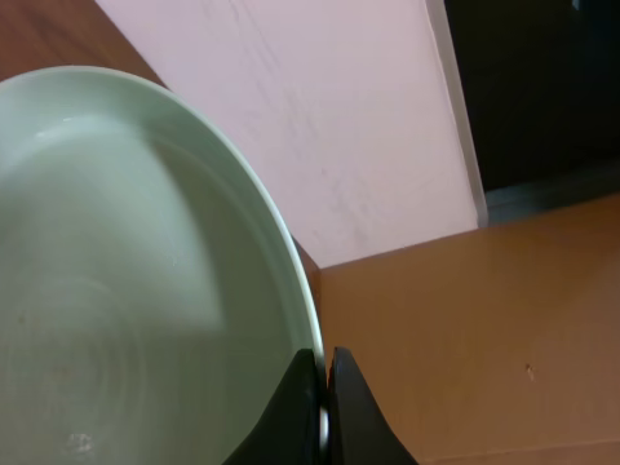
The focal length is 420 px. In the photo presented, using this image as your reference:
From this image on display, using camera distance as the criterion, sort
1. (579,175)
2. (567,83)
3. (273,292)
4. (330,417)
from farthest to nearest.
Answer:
(579,175) → (567,83) → (273,292) → (330,417)

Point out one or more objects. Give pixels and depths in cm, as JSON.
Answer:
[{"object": "glossy mint plate", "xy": [78, 284], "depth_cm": 14.1}]

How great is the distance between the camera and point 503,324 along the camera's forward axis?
2.313 ft

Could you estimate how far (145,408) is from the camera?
0.139m

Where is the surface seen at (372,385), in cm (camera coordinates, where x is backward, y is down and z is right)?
(-75.5, 27.7, 11.4)

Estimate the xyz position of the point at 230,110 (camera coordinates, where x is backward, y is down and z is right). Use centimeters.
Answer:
(-62.4, -18.1, -11.8)

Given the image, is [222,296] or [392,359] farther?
[392,359]

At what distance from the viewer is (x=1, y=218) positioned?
149mm

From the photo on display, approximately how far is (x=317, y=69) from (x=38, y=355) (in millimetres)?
511

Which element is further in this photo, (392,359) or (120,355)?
(392,359)

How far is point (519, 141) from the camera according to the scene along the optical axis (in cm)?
77.5

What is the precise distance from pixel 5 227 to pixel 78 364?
0.055 meters

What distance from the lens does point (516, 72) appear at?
0.662 m

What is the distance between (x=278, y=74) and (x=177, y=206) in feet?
1.612

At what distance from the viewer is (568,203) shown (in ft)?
2.526

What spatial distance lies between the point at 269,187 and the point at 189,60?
0.265m

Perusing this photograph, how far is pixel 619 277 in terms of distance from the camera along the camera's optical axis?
65.9 centimetres

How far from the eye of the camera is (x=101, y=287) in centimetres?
13.9
